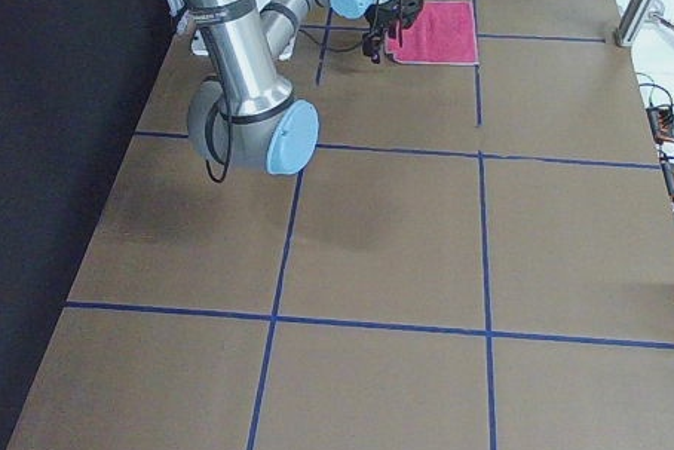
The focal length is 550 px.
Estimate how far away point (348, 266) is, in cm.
108.1
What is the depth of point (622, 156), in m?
1.231
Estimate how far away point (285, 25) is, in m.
1.044
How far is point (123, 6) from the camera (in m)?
1.351
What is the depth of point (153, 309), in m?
1.031
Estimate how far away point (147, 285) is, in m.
1.057
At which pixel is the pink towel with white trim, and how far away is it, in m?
(444, 31), 1.464 m
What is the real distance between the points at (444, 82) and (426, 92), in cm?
5.6
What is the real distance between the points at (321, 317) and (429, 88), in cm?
62.1
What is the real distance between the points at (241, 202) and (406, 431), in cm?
55.4
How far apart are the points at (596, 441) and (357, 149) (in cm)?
72.3
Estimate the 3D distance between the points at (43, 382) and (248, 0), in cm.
75.9
